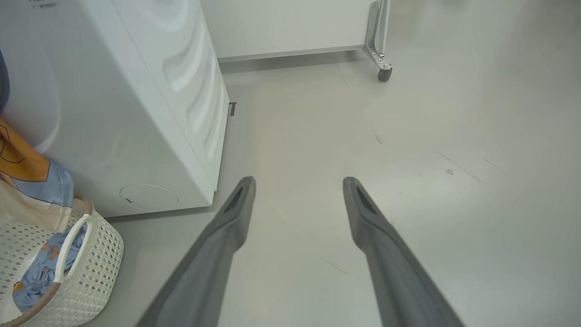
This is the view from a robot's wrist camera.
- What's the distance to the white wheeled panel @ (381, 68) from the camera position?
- It's 835 mm away.
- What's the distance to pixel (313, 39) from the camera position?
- It's 878 mm away.
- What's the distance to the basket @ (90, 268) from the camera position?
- It's 356 mm away.
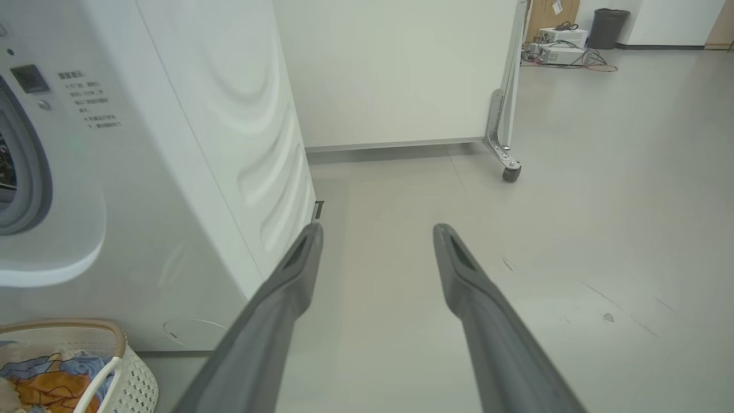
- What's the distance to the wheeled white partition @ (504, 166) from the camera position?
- It's 846 mm away.
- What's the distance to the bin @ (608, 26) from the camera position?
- It's 2145 mm away.
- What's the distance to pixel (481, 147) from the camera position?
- It's 1041 mm away.
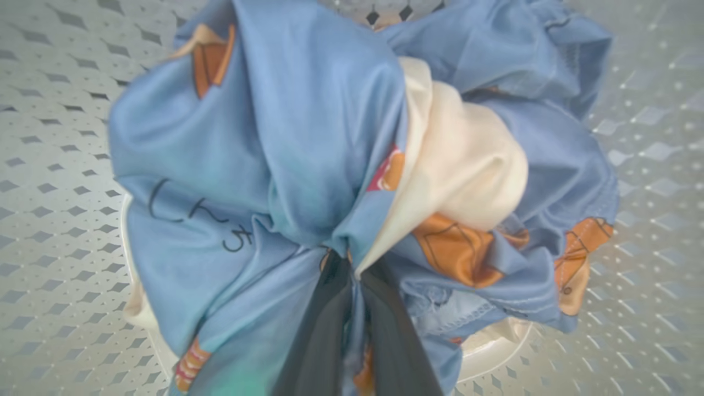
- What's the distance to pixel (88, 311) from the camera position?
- It's 134 mm away.
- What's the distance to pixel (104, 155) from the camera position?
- It's 118 mm away.
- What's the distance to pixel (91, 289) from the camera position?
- It's 137 mm away.
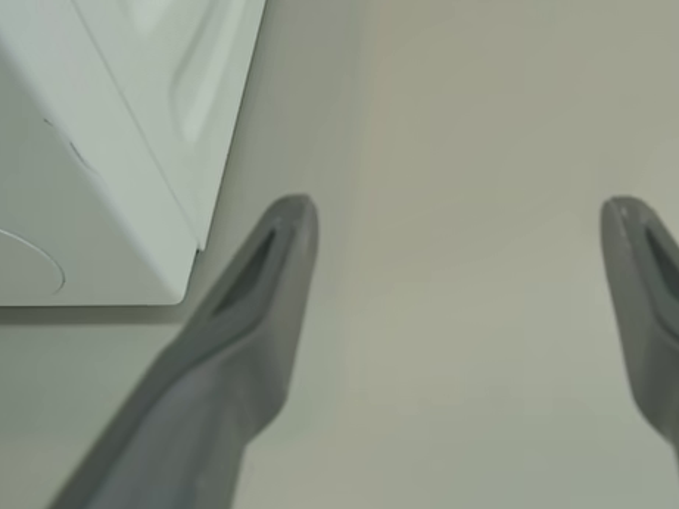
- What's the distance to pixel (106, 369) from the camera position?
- It's 481 mm away.
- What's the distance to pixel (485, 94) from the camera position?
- It's 570 mm away.
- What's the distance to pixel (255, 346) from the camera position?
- It's 83 mm away.
